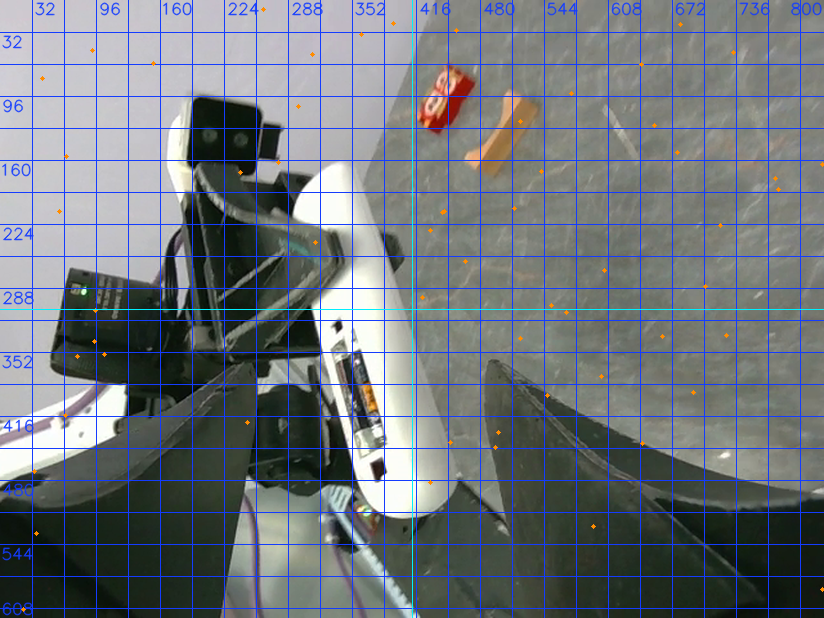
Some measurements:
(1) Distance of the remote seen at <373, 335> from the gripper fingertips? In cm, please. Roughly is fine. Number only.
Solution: 5
